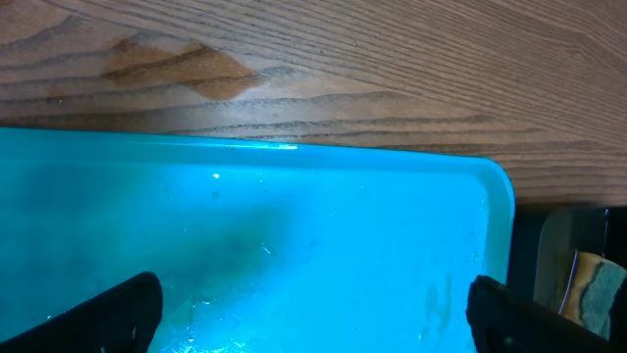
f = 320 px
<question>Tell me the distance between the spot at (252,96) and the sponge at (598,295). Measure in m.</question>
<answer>About 0.391 m, straight-line.</answer>
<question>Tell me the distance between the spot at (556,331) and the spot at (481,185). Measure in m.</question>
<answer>About 0.238 m, straight-line.</answer>
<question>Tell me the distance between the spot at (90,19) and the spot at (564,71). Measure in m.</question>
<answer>About 0.395 m, straight-line.</answer>
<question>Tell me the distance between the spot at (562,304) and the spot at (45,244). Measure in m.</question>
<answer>About 0.449 m, straight-line.</answer>
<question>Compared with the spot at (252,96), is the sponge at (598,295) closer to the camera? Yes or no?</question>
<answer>no</answer>
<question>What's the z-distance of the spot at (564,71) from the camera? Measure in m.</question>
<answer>0.312 m from the camera.</answer>
